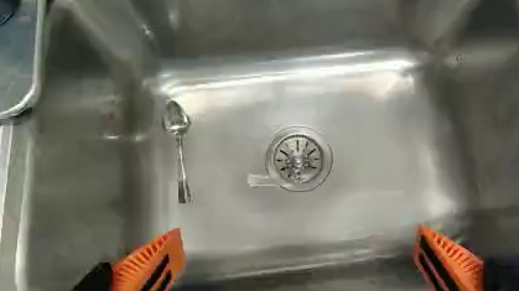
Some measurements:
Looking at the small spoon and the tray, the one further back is the small spoon.
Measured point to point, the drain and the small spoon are nineteen centimetres apart.
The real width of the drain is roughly eleven centimetres.
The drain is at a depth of fifty centimetres.
